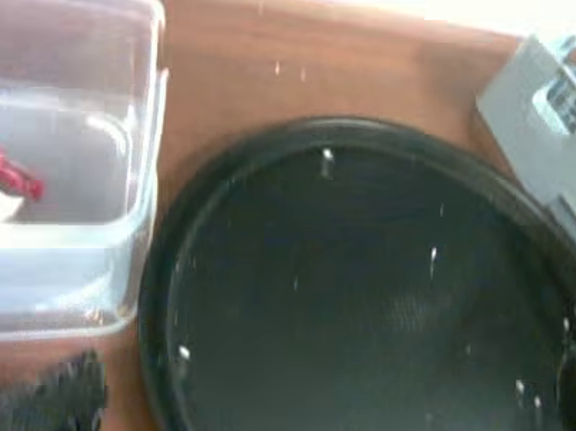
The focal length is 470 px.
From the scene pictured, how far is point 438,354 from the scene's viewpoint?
315 mm

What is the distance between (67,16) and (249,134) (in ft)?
0.509

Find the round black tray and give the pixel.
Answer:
(348, 310)

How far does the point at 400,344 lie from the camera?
313mm

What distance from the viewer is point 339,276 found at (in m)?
0.334

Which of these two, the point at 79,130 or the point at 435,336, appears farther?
the point at 79,130

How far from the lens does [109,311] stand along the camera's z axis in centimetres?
27.3

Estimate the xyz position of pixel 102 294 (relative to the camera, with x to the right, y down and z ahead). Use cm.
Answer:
(-10.3, 4.4, 27.1)

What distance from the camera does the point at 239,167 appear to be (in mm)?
361

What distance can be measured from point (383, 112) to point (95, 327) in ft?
1.102

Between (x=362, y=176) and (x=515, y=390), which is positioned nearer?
(x=515, y=390)

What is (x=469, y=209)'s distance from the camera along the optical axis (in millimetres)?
410

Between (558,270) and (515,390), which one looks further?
(558,270)

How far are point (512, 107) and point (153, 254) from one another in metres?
0.398

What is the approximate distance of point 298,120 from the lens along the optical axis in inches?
15.77

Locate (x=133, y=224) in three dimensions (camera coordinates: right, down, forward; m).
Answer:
(-0.064, 0.004, 0.203)

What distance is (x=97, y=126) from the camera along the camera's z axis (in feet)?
1.177

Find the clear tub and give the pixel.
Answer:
[92,257]

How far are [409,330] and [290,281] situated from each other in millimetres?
90
